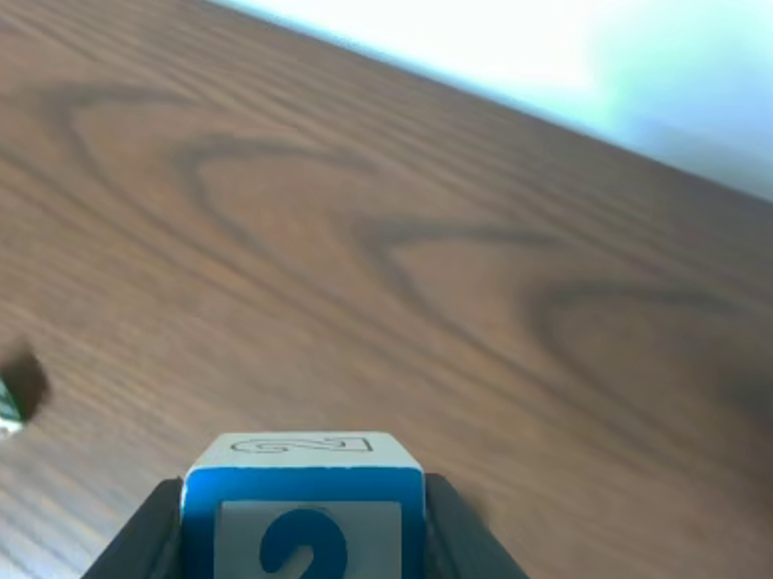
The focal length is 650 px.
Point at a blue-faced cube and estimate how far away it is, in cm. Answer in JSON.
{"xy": [304, 506], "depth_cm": 7.9}
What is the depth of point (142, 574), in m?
0.068
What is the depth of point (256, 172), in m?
0.357
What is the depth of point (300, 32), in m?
0.383
